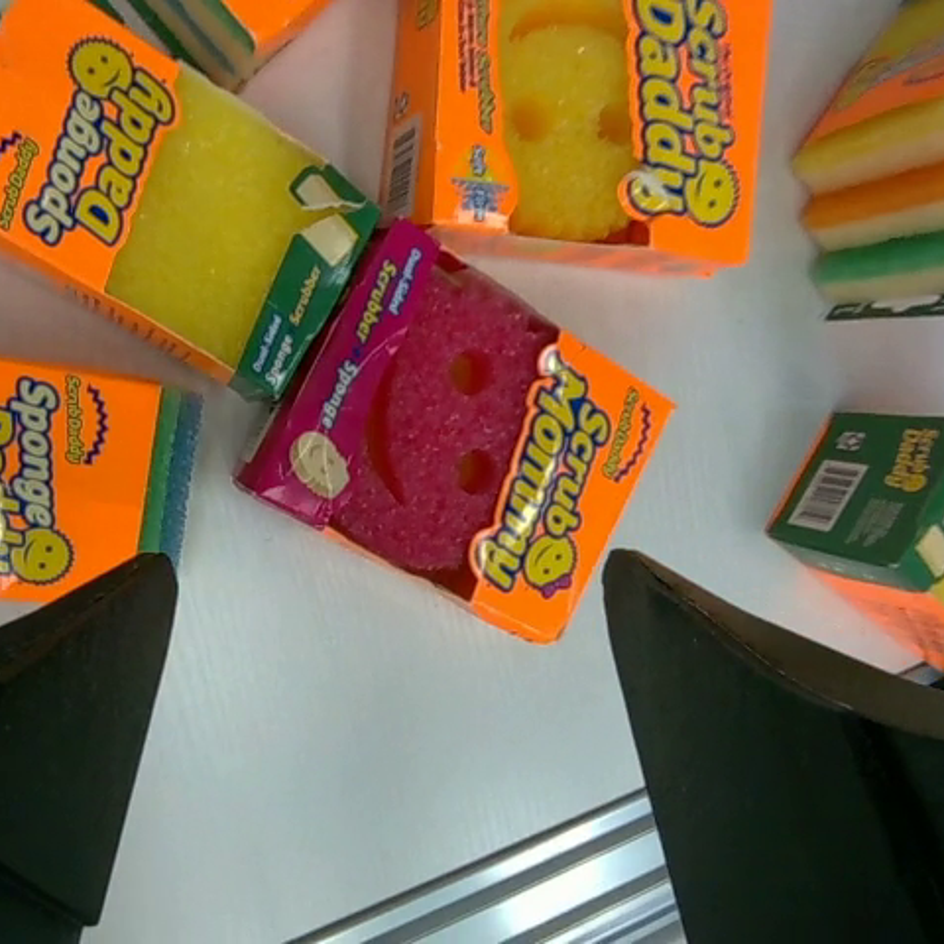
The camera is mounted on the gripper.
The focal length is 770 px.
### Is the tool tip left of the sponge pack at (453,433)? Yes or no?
Yes.

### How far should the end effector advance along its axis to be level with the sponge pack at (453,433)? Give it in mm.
101

